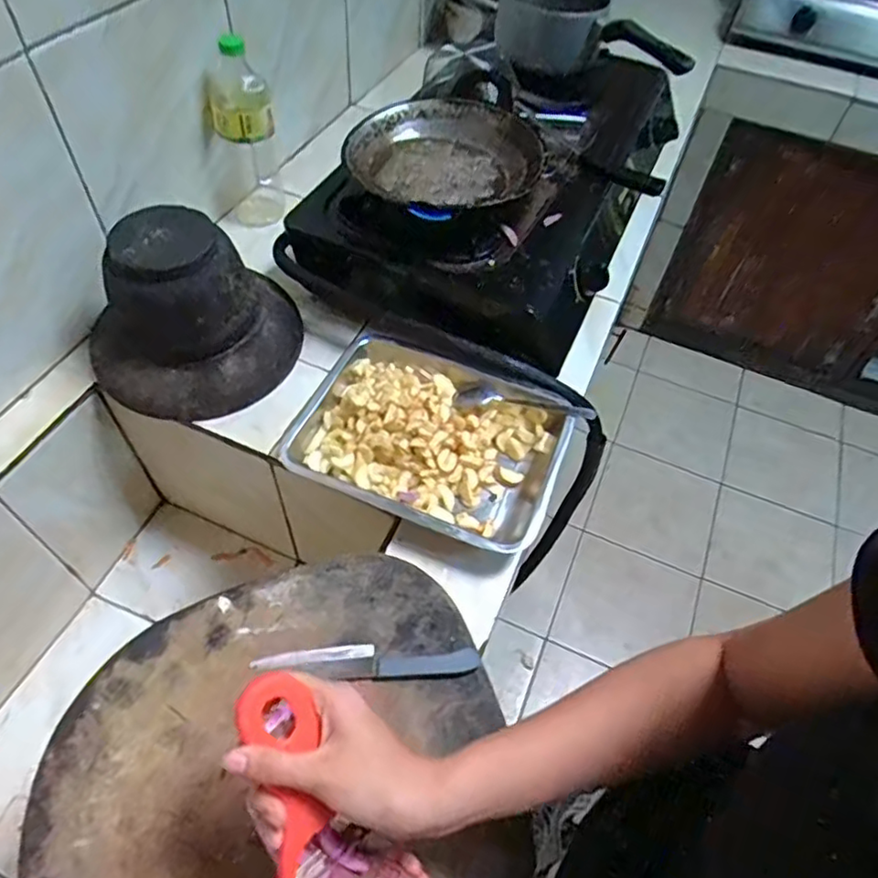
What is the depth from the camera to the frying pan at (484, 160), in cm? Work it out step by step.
Edges: (353, 179), (660, 179)
Physical size parallel to the image plane ≈ 37.1 cm
Apparent size = 660 − 353 = 307 px
Focal length ≈ 620 px
Distance = focal length × physical size ÷ apparent size = 620 × 37.1 ÷ 307 = 74.9 cm
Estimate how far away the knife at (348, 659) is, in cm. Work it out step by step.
Edges: (251, 662), (480, 661)
Physical size parallel to the image plane ≈ 19.0 cm
Apparent size = √((480 − 251)² + (662 − 661)²) = 229 px
Distance = focal length × physical size ÷ apparent size = 620 × 19.0 ÷ 229 = 51.4 cm
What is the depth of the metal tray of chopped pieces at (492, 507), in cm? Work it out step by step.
Edges: (312, 397), (549, 492)
Physical size parallel to the image plane ≈ 28.3 cm
Apparent size = √((549 − 312)² + (492 − 397)²) = 255 px
Distance = focal length × physical size ÷ apparent size = 620 × 28.3 ÷ 255 = 68.8 cm
